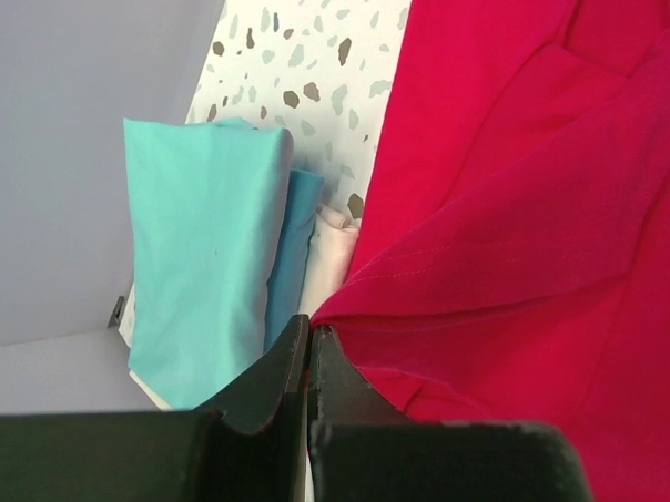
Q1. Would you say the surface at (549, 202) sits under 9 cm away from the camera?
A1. no

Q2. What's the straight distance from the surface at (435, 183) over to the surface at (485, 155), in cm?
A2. 3.4 cm

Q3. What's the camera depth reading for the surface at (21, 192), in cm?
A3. 42.1 cm

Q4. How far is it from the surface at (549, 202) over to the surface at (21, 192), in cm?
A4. 46.6 cm

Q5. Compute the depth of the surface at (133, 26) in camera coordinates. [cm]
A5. 39.9 cm

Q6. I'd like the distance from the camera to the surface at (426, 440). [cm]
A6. 3.2 cm

